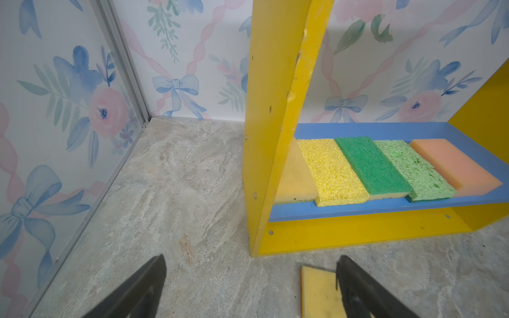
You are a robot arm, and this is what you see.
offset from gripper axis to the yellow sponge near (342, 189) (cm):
right: 13.4, then down: 5.7
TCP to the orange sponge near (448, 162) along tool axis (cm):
19.4
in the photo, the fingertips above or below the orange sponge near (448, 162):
below
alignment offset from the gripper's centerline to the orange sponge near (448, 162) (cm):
right: 32.5, then down: 4.1
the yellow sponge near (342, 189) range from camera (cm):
25.5
